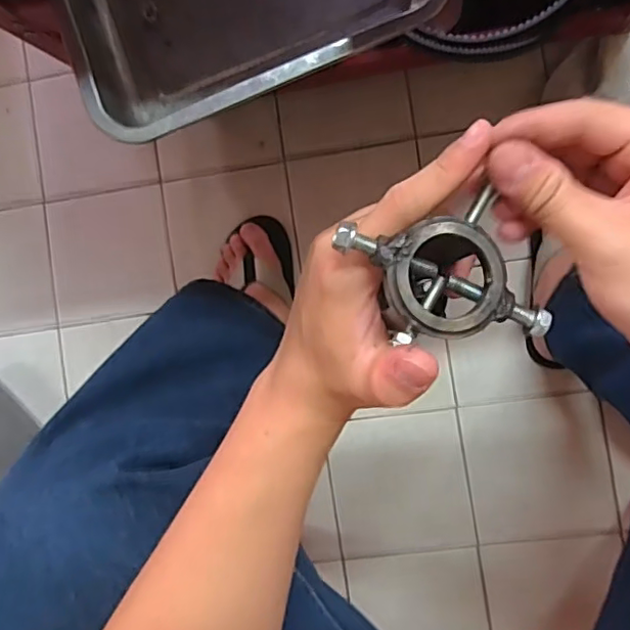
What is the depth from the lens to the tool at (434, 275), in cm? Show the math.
Edges: (332, 242), (495, 198)
True span across the view: about 7.0 cm
Span in the image = sqrt((495 - 332)^2 + (242 - 198)^2) = 169 px
Focal length: about 600 px
Distance = focal length * true span / span in the image = 600 * 7.0 / 169 = 24.9 cm
